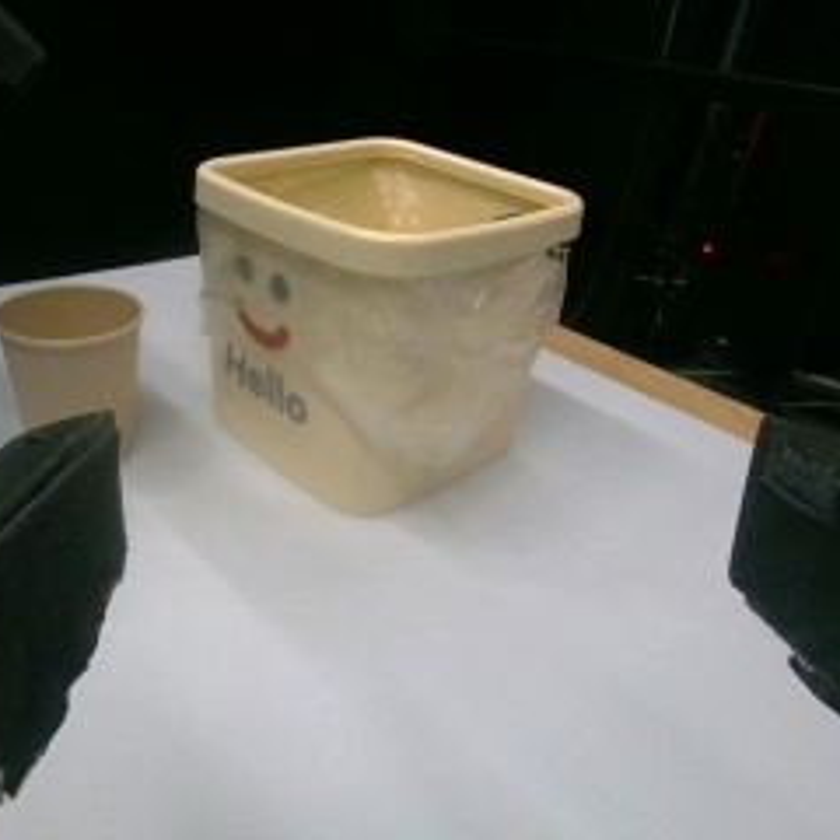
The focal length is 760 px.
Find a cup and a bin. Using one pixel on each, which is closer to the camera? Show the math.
Cup: at (82, 383), depth ≈ 36.4 cm
Bin: at (383, 246), depth ≈ 31.0 cm
Depths: 31.0 < 36.4
Closer: bin
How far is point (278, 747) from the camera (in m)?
0.27
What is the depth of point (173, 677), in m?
0.29
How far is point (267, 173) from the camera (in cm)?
42.2
